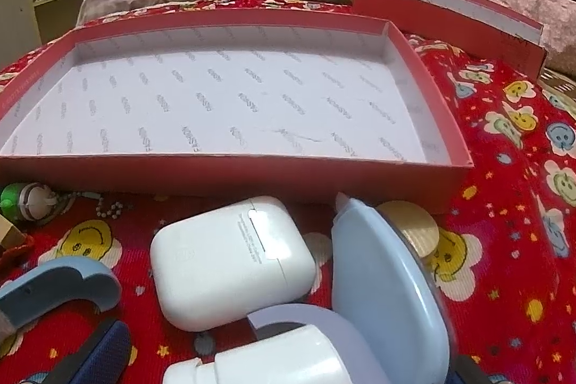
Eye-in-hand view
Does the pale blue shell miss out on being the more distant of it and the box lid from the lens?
Yes.
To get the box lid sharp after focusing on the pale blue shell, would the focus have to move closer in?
No.
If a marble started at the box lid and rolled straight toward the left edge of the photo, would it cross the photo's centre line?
Yes.
